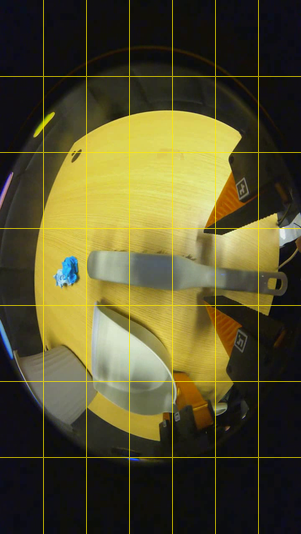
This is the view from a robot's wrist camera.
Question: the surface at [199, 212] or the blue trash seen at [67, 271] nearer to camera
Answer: The surface at [199, 212].

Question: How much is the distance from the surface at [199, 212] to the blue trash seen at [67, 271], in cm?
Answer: 24.9 cm.

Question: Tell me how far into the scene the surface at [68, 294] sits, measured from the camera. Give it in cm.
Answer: 21.2 cm.

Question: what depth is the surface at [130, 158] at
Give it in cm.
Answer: 18.5 cm.

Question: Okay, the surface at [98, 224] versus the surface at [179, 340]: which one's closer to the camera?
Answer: The surface at [179, 340].

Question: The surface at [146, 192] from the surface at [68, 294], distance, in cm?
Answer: 24.6 cm.

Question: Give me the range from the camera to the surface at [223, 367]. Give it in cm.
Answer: 14.1 cm.

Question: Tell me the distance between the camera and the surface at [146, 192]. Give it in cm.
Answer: 17.6 cm.

